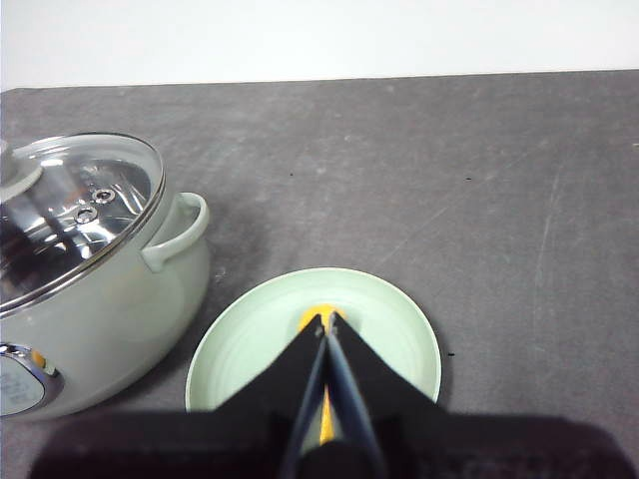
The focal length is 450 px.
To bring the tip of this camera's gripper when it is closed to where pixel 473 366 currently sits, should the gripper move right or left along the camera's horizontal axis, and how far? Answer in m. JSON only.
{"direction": "right", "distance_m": 0.117}

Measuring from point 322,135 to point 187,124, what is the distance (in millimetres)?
245

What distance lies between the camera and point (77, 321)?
12.10 inches

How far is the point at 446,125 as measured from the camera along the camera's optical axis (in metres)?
0.629

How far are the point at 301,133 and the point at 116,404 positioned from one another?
0.440 meters

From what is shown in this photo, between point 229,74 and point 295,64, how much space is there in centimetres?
13.5

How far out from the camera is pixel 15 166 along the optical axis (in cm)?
34.9

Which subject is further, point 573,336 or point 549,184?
point 549,184

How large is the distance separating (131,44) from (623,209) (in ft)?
2.776

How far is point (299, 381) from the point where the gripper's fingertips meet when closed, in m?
0.045

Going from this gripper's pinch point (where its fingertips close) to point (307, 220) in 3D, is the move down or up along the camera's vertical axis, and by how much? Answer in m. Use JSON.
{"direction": "up", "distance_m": 0.047}

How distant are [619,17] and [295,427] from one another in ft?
2.534

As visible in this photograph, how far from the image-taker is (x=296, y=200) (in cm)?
55.5

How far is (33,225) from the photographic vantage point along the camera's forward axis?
42.3 cm

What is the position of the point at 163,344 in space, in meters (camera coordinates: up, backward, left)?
(-0.088, -0.374, 0.136)

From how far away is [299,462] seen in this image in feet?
0.248

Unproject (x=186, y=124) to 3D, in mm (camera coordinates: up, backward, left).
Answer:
(189, -749, 234)

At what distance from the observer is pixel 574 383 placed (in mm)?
338

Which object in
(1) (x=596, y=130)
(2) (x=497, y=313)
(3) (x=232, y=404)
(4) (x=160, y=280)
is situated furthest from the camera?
(1) (x=596, y=130)

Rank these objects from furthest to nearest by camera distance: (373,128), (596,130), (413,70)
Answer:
(413,70) > (373,128) > (596,130)

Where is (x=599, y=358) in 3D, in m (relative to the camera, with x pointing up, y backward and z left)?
(-0.093, -0.349, -0.209)

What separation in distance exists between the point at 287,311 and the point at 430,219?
191mm

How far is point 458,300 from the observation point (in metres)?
0.409

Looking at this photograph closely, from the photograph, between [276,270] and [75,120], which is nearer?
[276,270]

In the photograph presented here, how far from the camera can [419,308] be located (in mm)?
410

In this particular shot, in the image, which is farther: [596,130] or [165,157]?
[165,157]

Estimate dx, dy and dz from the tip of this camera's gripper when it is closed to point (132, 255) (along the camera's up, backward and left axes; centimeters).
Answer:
(1.3, -19.4, 14.2)
